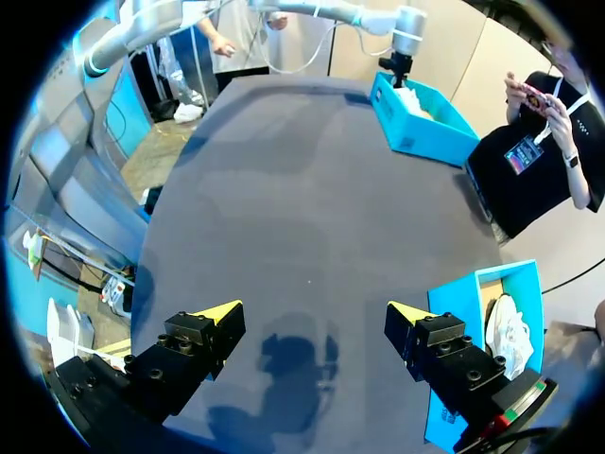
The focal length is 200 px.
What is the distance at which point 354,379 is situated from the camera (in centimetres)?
27.5

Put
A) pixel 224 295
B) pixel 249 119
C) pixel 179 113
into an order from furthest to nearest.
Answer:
pixel 179 113, pixel 249 119, pixel 224 295

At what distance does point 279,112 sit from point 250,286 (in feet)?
1.828

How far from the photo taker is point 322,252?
1.234 feet

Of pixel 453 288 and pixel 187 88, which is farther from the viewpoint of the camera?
pixel 187 88

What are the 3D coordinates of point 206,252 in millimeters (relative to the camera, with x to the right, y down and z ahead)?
(-218, 39, 354)

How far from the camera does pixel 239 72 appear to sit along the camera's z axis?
2.486 ft

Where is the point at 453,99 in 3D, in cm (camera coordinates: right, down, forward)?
(162.4, -156.7, 152.8)

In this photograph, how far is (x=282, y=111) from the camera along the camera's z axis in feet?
1.906

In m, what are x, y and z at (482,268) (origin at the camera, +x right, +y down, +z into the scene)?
(0.446, 0.095, 0.388)

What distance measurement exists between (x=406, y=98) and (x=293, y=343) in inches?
30.12

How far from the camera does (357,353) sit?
0.298 m

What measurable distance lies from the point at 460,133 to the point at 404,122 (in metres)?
0.199

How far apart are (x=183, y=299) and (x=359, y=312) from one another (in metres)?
0.335

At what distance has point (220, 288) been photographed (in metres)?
0.327

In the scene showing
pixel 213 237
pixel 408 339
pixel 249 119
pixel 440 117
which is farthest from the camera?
pixel 440 117

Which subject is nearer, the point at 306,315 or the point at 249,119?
the point at 306,315

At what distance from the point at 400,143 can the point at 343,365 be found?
0.572 metres

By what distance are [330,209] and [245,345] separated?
31.6 cm

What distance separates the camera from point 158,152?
1490mm

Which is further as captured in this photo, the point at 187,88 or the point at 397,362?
the point at 187,88

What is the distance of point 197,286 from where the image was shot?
0.323 metres

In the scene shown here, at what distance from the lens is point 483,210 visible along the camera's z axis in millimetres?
477
